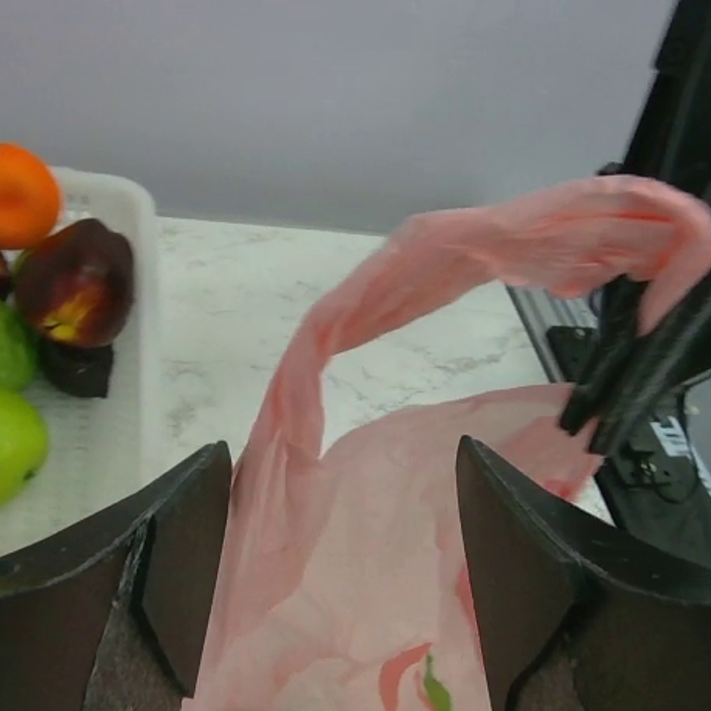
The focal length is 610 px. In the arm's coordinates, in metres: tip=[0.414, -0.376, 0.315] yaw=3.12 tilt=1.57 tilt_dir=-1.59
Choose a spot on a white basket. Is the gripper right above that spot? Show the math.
White basket: pixel (107, 454)
Where the gripper would land: (248, 707)
Gap right in the picture ≈ -0.123 m
Gap up in the picture ≈ 0.166 m
Picture right, in the arm's axes = (cos(yaw), sin(yaw)) = (cos(3.12), sin(3.12)) = (-1.000, 0.022)
Picture up, in the arm's axes = (-sin(yaw), cos(yaw)) = (-0.022, -1.000)
Move = gap right × picture right + gap up × picture up = -0.123 × (-1.000, 0.022) + 0.166 × (-0.022, -1.000) = (0.119, -0.169) m
New position = tip + move = (0.414, -0.376) + (0.119, -0.169) = (0.533, -0.545) m
Distance to move = √(0.119² + (-0.169)²) = 0.207 m
Lined up (within 0.02 m)? 0.207 ≥ 0.02, so no
